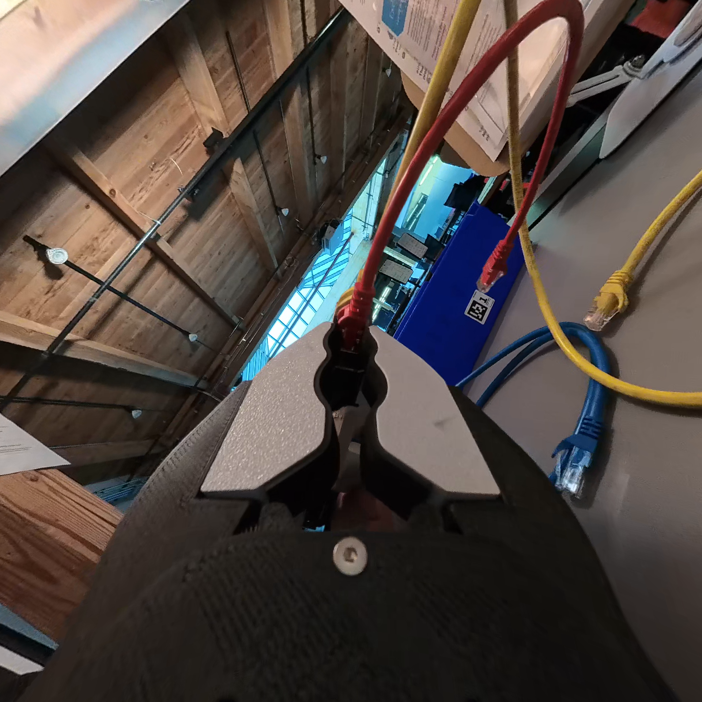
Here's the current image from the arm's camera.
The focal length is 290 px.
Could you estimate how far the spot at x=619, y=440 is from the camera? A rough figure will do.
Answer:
14 cm
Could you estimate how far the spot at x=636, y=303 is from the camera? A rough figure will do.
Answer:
17 cm
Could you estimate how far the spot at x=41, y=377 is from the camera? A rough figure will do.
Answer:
280 cm
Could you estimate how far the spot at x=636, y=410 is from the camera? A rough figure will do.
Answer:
14 cm
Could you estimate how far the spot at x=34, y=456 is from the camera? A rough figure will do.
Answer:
83 cm
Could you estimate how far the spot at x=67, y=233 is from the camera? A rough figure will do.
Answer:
237 cm
